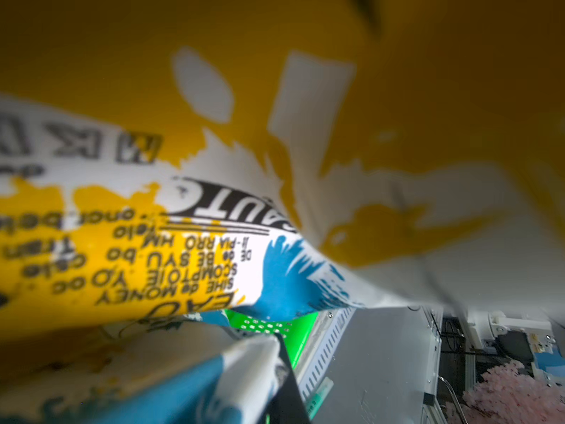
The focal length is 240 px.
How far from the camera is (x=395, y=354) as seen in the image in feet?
2.02

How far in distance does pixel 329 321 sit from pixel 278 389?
42.6 cm

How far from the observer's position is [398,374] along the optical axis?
23.75 inches

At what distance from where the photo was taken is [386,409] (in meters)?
0.53

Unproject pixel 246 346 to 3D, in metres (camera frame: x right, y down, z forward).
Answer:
(-0.012, 0.040, 0.075)

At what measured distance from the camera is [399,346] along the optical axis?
64.2 cm

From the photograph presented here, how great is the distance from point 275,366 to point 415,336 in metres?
0.82

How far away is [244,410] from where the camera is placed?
0.06 metres

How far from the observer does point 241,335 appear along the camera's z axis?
81 mm

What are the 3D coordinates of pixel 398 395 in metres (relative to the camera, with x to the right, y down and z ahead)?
(0.272, 0.406, 0.581)

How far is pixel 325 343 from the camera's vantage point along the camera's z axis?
0.43 meters

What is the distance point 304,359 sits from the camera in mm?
388

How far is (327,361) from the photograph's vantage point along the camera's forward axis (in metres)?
0.43

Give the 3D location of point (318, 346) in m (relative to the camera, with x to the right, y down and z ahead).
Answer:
(0.061, 0.219, 0.419)

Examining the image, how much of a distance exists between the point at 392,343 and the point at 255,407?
67.6 centimetres
